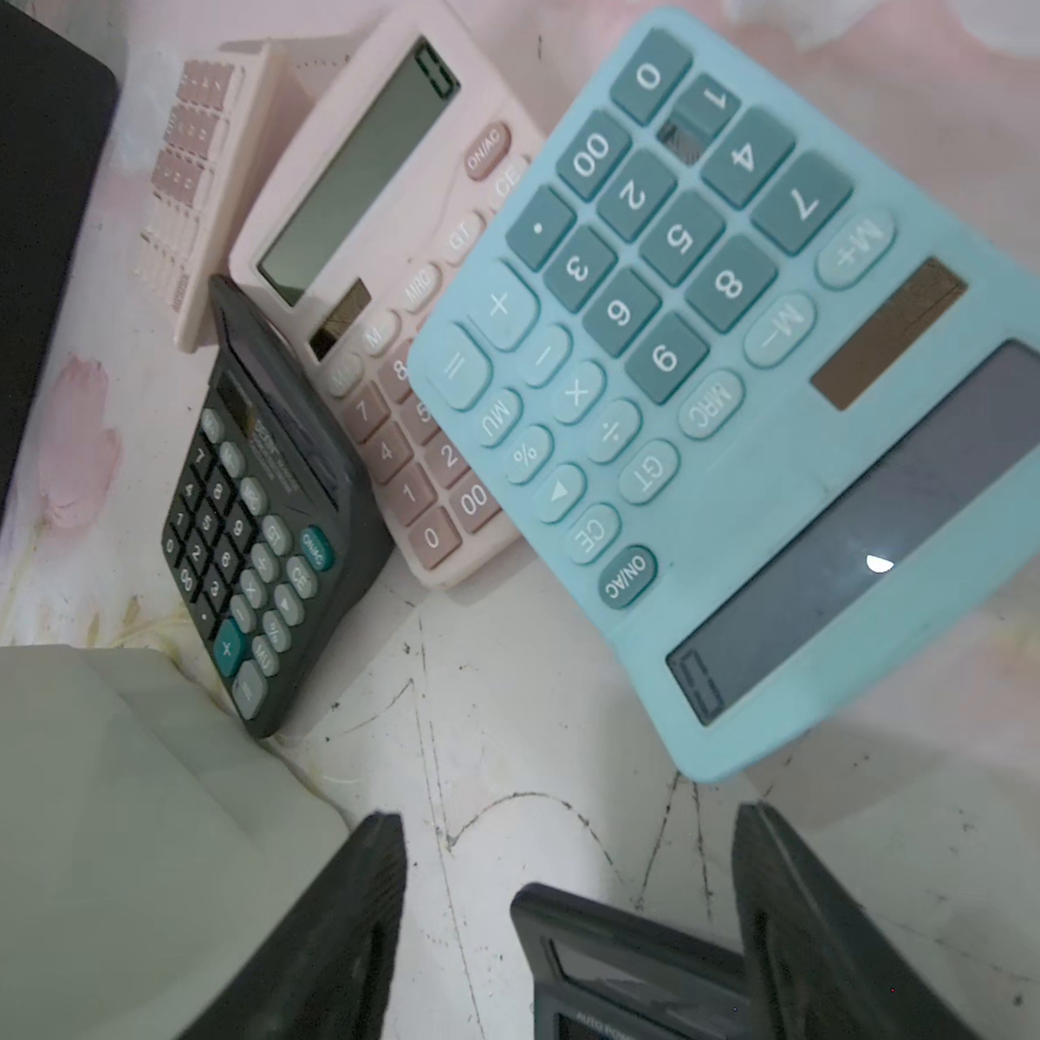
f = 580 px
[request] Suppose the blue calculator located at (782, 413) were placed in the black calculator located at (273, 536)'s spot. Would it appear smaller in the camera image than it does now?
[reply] Yes
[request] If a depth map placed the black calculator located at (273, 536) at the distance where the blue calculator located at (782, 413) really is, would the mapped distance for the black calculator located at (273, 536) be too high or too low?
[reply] Too low
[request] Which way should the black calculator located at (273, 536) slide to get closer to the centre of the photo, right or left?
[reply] Right
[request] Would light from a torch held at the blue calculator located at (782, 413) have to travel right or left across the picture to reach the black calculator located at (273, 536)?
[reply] Left
